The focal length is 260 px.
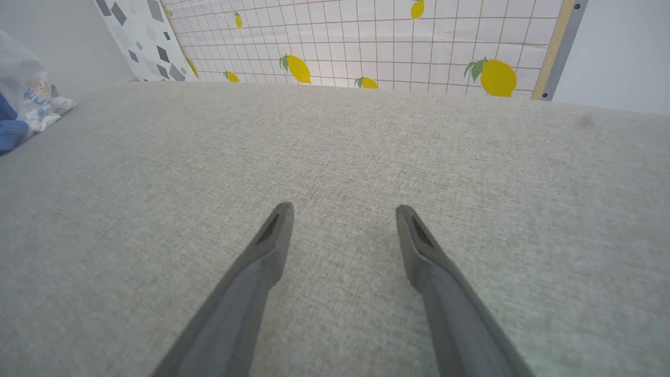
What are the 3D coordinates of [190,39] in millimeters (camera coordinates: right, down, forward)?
(-587, -597, 1020)

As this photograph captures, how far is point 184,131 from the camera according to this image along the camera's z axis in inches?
9.38

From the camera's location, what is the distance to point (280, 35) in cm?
83.0

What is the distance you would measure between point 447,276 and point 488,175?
0.095 meters

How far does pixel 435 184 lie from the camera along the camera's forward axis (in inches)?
5.73

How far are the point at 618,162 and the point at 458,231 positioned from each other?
0.380 feet

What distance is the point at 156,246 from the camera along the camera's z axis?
0.439ft

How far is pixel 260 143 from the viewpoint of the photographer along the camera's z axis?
20.4 cm

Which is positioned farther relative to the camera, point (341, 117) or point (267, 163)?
point (341, 117)

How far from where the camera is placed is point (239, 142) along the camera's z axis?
0.686 ft

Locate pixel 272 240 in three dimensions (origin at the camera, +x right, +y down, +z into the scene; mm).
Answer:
(-22, 19, 91)

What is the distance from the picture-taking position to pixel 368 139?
0.622 feet

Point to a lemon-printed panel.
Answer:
(397,46)

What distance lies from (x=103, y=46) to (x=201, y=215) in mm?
2118

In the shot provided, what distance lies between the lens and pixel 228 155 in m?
0.195

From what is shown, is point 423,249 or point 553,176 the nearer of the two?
point 423,249

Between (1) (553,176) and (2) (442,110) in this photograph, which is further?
(2) (442,110)

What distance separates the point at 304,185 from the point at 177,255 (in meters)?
0.076
